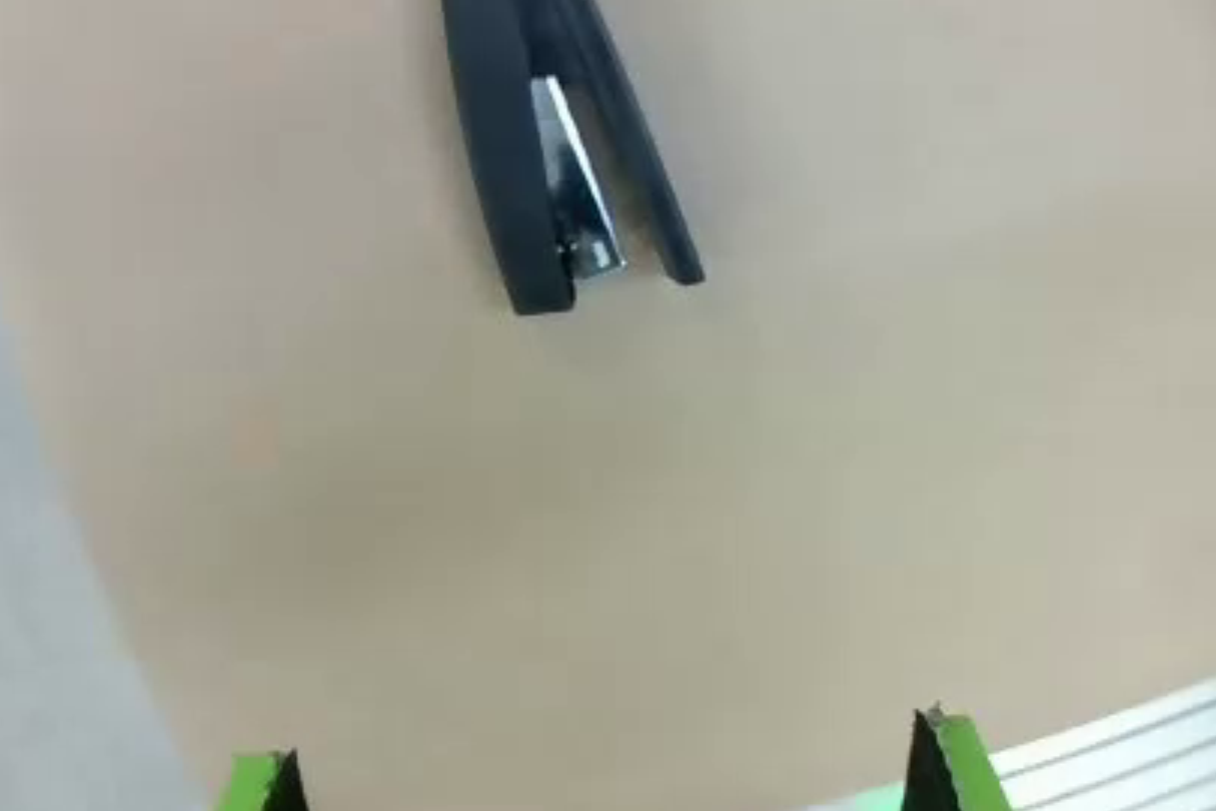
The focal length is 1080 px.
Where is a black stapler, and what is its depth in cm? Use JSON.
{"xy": [529, 43], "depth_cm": 28.2}
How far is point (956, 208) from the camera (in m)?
0.324
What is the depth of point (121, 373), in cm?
33.6
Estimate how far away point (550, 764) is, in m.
0.390
